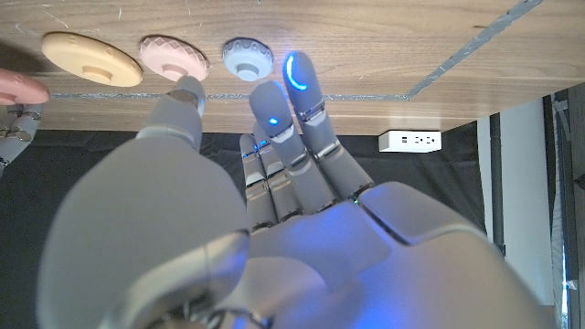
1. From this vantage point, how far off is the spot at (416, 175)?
23.9 inches
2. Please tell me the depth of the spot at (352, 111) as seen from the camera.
17.0 inches
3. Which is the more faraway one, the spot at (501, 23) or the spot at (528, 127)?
The spot at (528, 127)
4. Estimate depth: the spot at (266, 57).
9.2 inches
